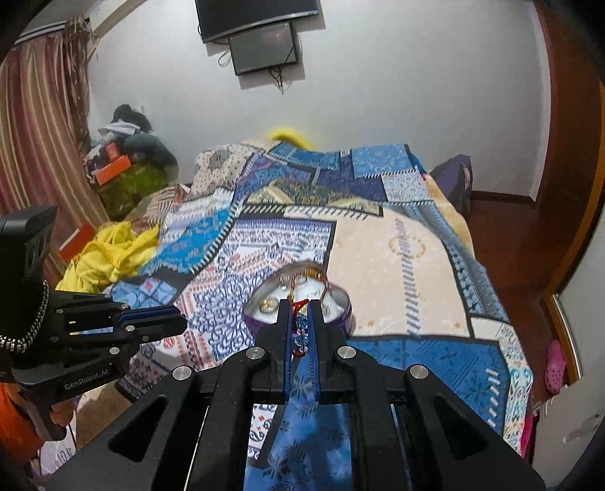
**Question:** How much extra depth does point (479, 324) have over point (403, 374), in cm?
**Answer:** 11.1

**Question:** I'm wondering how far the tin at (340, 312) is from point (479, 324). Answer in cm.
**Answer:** 15.5

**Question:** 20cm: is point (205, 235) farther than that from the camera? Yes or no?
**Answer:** Yes

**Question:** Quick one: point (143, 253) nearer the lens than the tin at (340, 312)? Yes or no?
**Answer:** No

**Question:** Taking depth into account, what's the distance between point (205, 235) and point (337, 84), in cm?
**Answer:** 127.4

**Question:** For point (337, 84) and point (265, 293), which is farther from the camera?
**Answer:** point (337, 84)

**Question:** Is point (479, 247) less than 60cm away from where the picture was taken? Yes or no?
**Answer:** No

